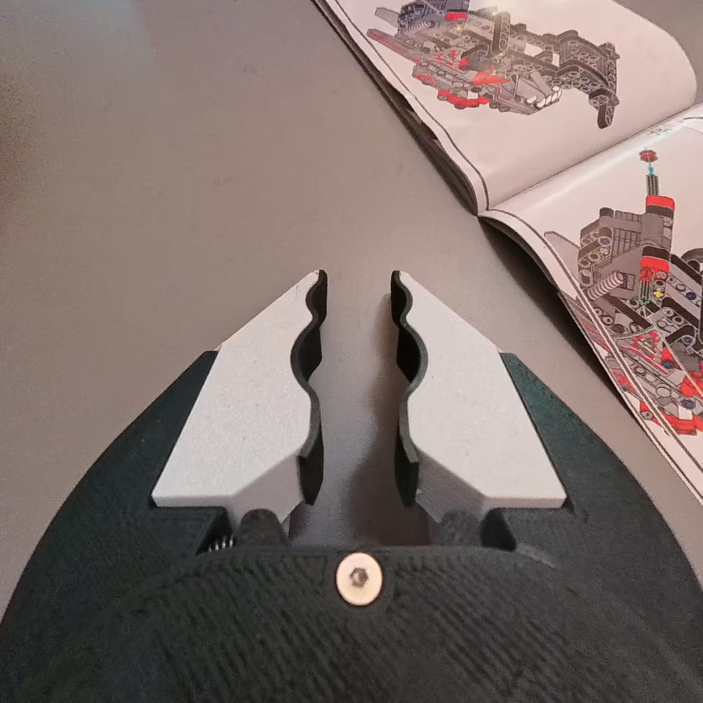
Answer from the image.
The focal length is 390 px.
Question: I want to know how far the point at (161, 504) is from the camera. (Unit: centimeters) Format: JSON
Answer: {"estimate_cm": 6.6}

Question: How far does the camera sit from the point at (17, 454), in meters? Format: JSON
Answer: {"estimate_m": 0.154}

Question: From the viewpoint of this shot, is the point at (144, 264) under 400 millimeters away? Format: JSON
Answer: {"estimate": true}

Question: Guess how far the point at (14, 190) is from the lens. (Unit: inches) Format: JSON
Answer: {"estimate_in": 7.2}

